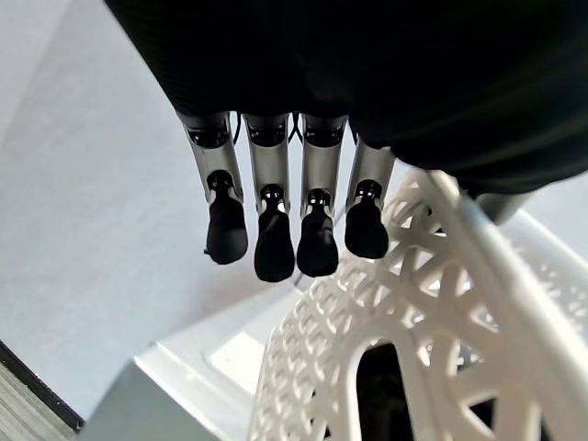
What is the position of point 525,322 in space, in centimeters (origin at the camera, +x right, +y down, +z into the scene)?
(5.6, 2.1, 7.1)

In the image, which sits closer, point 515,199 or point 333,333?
point 515,199

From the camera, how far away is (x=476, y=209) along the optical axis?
0.097 meters

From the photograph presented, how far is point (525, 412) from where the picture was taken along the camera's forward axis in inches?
2.62

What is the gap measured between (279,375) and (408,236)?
0.122 m

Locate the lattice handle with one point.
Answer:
(413, 302)

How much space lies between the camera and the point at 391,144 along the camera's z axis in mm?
71

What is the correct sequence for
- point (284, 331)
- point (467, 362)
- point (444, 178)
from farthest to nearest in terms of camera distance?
point (284, 331) → point (444, 178) → point (467, 362)

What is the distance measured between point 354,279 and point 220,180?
81 millimetres

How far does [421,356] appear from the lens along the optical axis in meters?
0.101

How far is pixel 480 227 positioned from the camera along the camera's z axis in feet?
0.300

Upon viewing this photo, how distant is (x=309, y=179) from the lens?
0.386 ft

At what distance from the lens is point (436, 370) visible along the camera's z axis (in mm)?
92

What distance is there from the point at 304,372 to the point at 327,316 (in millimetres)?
36

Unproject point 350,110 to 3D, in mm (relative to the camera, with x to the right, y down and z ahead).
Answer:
(12, -29, 65)

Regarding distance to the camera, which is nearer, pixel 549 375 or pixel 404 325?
pixel 549 375

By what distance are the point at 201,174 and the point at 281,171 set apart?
0.032 metres

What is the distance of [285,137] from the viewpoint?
11.0 centimetres
